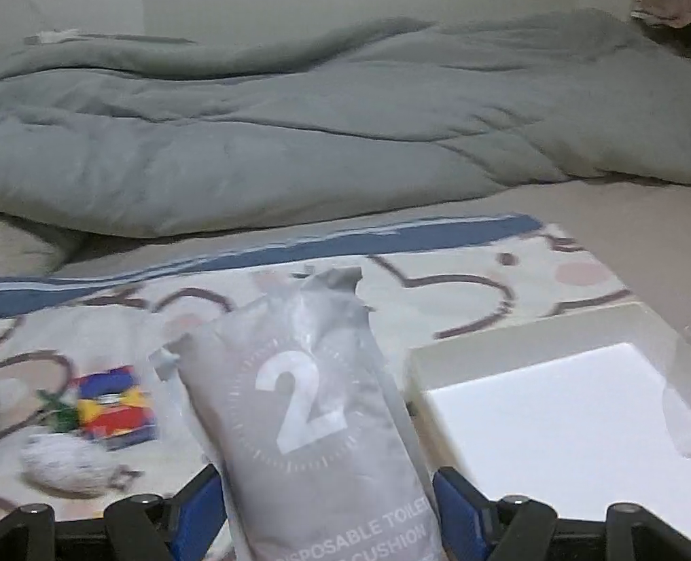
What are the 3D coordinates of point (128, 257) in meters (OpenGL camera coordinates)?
(-0.308, 0.040, -0.680)

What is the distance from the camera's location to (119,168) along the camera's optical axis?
0.653m

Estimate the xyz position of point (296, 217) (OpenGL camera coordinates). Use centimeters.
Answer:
(-7.0, 9.2, -73.3)

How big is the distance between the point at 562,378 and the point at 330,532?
391 millimetres

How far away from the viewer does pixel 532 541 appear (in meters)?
0.077

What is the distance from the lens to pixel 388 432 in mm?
129

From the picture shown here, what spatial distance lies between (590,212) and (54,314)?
81.0 cm

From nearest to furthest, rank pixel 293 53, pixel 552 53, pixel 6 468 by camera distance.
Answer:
pixel 6 468 < pixel 293 53 < pixel 552 53

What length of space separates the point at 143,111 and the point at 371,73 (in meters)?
0.414

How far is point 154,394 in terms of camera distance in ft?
1.439

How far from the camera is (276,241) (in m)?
0.681

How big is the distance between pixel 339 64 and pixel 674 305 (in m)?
0.757

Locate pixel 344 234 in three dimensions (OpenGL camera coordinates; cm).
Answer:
(-0.1, 6.1, -67.7)

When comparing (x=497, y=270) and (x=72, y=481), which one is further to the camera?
(x=497, y=270)

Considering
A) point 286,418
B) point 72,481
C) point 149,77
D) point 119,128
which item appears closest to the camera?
point 286,418

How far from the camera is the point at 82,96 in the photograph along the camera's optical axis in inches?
28.14

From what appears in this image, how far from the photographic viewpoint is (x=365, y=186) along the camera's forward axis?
2.450 ft

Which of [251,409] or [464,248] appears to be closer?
[251,409]

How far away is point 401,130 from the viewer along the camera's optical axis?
780 mm

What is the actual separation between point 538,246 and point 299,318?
0.562 meters

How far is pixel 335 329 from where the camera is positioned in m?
0.141

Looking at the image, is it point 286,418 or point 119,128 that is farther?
point 119,128

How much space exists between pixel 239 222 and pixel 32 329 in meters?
0.326
